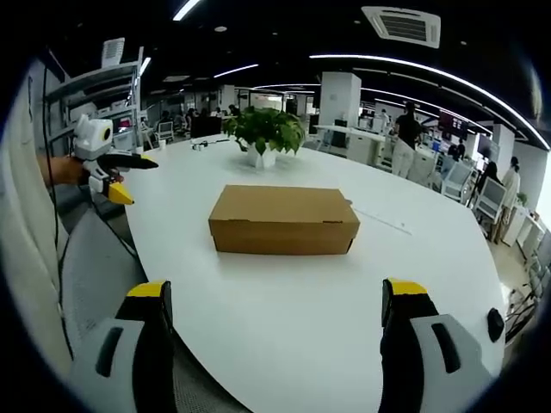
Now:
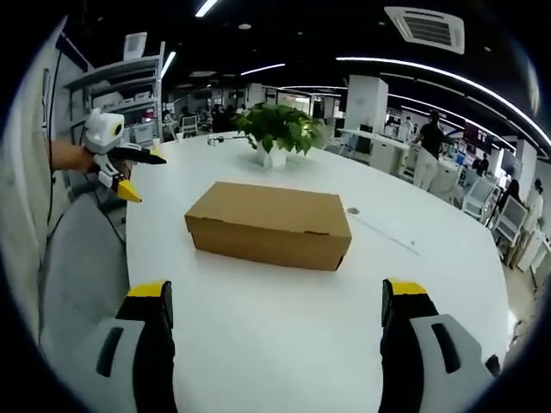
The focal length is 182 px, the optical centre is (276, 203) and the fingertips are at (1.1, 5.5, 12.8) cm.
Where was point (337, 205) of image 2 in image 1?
[340, 197]
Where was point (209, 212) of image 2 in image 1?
[229, 213]
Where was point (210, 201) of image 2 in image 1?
[226, 204]
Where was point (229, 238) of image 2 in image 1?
[252, 236]
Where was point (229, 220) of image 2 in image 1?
[253, 219]
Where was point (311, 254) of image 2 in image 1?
[325, 241]
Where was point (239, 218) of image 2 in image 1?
[258, 216]
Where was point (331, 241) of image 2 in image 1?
[342, 228]
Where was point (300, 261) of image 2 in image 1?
[316, 248]
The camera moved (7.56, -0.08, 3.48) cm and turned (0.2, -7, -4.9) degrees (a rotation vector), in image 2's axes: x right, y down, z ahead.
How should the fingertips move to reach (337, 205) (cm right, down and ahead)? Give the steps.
Same point in image 1: (340, 197)
Lens distortion: small
With the camera's turn undone = (340, 197) rotated by (-0.2, 7, 4.9) degrees = (366, 204)
Shift in x = 366 - 337 = 29 px
Pixels from centre = 366 - 276 = 90 px
Depth = (focal length × move right - pixels from centre × move ahead) / shift = (182 × 7.56 - 90 × 3.48) / 29 = (1375.92 - 313.2) / 29 = 1062.72 / 29 = 36.6 cm
Right of the camera ≈ 12.9 cm
Down from the camera ≈ 0.3 cm
From the fingertips = (right, down, depth) - fingertips = (12.9, 0.3, 36.6) - (1.1, 5.5, 12.8) = (11.8, -5.2, 23.8) cm
Between the fingers? no
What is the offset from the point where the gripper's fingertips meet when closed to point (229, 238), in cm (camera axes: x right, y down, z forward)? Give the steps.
Same point in image 1: (252, 236)
Lens distortion: small
With the camera's turn undone = (252, 236) rotated by (-0.2, 7, 4.9) degrees = (272, 235)
Shift in x = 272 - 229 = 43 px
Pixels from centre = 272 - 276 = -4 px
Depth = (focal length × move right - pixels from centre × move ahead) / shift = (182 × 7.56 - (-4) × 3.48) / 43 = (1375.92 - (-13.92)) / 43 = 1389.84 / 43 = 32.3 cm
Right of the camera ≈ -8.7 cm
Down from the camera ≈ 6.5 cm
From the fingertips = (right, down, depth) - fingertips = (-8.7, 6.5, 32.3) - (1.1, 5.5, 12.8) = (-9.8, 1.0, 19.5) cm
Between the fingers? no
